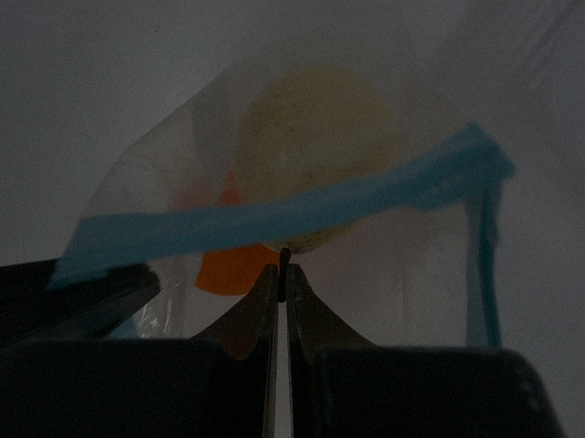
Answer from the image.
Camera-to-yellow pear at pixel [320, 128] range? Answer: Maybe 13.4 centimetres.
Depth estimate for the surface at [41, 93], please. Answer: It's roughly 27.7 centimetres from the lens.
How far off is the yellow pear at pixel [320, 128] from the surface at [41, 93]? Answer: Roughly 26.0 centimetres.
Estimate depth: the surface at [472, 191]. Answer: Approximately 22.9 centimetres.
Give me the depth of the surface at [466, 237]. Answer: About 23.5 centimetres.
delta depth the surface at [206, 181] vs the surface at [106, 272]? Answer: Roughly 16.7 centimetres farther from the camera.
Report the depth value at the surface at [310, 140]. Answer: I'd say 13.4 centimetres.
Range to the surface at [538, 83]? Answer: Approximately 21.8 centimetres.
